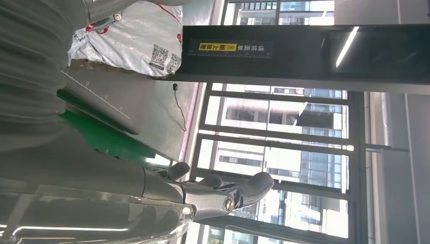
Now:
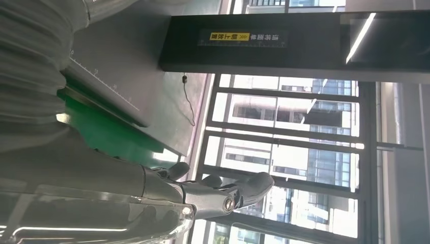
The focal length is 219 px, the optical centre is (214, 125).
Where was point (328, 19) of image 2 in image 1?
[311, 32]
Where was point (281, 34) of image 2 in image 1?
[266, 45]
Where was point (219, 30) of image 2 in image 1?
[208, 41]
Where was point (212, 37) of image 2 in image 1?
[201, 48]
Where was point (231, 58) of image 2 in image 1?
[219, 68]
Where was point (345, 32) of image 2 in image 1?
[327, 45]
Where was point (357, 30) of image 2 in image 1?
[341, 43]
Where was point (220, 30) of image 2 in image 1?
[209, 40]
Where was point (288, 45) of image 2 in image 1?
[274, 56]
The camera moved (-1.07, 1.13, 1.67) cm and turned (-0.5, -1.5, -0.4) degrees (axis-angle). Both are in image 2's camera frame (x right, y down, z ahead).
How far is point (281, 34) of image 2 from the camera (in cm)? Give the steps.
Same point in image 1: (266, 45)
Lens distortion: small
With the camera's turn undone = (266, 45) rotated by (0.5, 1.5, 0.4) degrees = (273, 43)
Shift in y = 43 - 34 = 9 px, too small to triangulate
Depth by eye ≈ 44.7 cm
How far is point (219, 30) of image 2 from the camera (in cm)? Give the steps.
Same point in image 1: (208, 41)
Lens distortion: small
With the camera's turn undone = (208, 41) rotated by (0.5, 1.5, 0.4) degrees = (214, 39)
Shift in y = 39 - 30 = 9 px, too small to triangulate
Depth by eye ≈ 48.3 cm
